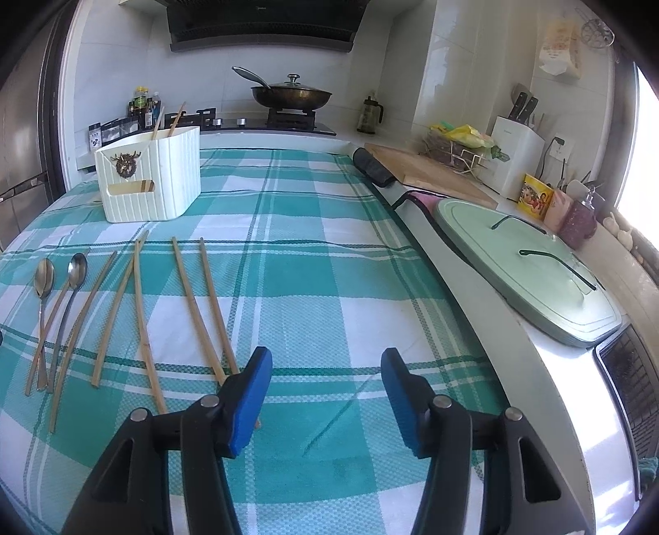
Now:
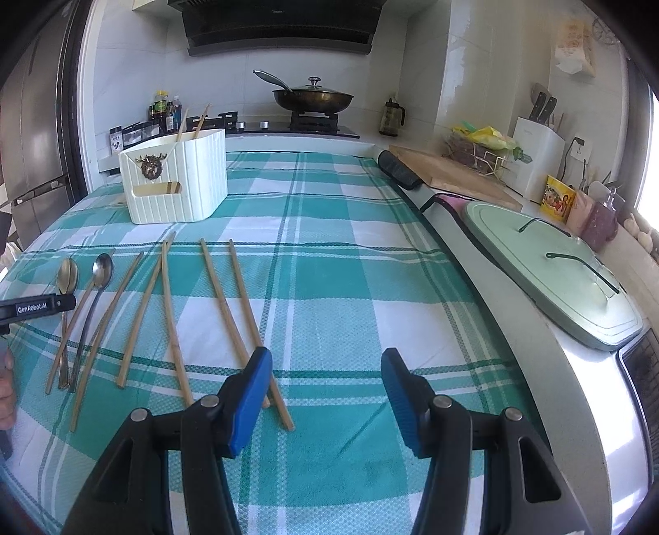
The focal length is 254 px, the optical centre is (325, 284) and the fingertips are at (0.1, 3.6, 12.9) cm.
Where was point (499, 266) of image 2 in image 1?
[470, 264]
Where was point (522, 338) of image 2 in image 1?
[494, 334]
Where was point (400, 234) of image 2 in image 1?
[371, 231]
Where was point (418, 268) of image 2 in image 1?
[388, 265]
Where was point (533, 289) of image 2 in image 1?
[506, 287]
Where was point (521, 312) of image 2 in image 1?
[492, 310]
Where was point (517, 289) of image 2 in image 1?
[489, 287]
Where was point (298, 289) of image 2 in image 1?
[266, 287]
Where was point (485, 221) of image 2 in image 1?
[457, 218]
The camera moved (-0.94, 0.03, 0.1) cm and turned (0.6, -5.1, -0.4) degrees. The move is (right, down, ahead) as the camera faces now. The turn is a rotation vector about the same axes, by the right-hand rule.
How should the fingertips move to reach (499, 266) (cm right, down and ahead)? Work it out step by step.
Match in image 1: (470, 264)
Lens distortion: too large to triangulate
Depth by eye ≈ 20.0 cm
Right of the camera ≈ 16.6 cm
Down from the camera ≈ -1.7 cm
From the fingertips = (right, down, depth) - fingertips = (16.6, -1.7, 20.0) - (0.1, 3.6, 12.9) = (16.5, -5.3, 7.1) cm
Would the fingertips close on that exact spot? no
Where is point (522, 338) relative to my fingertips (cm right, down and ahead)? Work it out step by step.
Match in image 1: (494, 334)
Lens distortion: too large to triangulate
Depth by eye ≈ 17.1 cm
Right of the camera ≈ 17.6 cm
Down from the camera ≈ 4.8 cm
From the fingertips = (right, down, depth) - fingertips = (17.6, 4.8, 17.1) - (0.1, 3.6, 12.9) = (17.5, 1.2, 4.2) cm
Would the fingertips close on that exact spot? no
